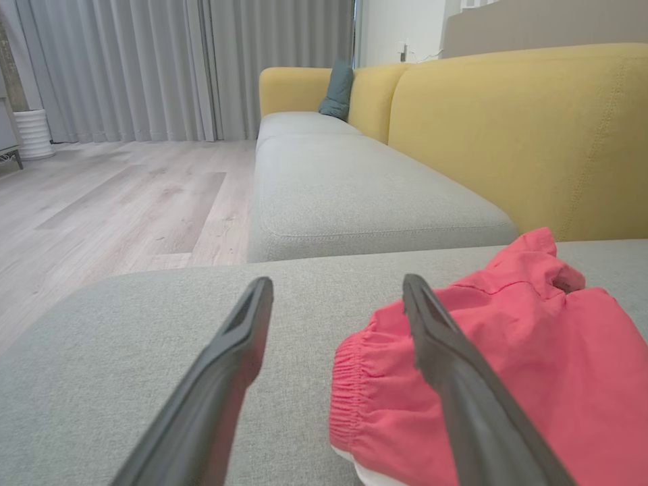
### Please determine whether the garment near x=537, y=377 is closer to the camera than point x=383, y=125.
yes

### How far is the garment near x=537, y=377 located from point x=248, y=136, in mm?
That's roughly 3753 millimetres.

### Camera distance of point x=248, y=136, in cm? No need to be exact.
Roughly 362 centimetres from the viewpoint.

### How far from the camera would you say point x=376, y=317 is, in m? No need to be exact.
0.22 metres.

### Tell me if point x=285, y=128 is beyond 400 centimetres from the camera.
no

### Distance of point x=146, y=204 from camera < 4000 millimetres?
yes

